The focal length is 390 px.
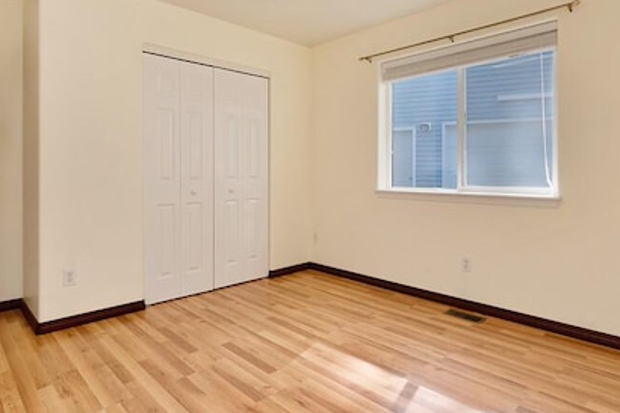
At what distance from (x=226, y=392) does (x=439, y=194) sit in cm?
228

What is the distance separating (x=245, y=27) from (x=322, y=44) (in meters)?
0.95

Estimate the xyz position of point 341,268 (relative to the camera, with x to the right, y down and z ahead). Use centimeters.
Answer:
(36, 66, 443)

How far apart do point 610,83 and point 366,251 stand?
8.34 ft

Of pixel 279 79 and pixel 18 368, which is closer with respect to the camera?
pixel 18 368

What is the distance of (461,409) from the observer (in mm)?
1988

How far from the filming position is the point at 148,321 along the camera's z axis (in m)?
3.22

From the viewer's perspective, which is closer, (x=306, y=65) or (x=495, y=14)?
(x=495, y=14)

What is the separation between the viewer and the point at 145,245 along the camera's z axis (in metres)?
3.52

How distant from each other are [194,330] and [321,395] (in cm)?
126

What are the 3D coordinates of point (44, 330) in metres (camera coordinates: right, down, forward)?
(-1.85, 0.85, 3.01)

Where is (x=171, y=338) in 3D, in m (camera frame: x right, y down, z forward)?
(-0.94, 0.89, 2.90)

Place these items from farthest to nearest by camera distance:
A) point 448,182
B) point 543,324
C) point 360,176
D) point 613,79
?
point 360,176, point 448,182, point 543,324, point 613,79

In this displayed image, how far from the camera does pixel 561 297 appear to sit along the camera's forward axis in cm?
275

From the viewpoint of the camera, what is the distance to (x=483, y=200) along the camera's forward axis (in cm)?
312

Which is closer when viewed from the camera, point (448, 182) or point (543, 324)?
point (543, 324)

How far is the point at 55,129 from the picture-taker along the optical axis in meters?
2.96

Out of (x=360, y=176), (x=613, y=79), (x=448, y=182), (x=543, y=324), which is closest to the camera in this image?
(x=613, y=79)

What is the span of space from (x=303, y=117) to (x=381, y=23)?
1.39 m

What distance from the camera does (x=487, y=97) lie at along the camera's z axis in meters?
3.11

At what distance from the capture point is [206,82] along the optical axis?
3.76 meters

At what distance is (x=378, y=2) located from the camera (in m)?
3.26

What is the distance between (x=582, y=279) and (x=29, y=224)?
13.5 feet
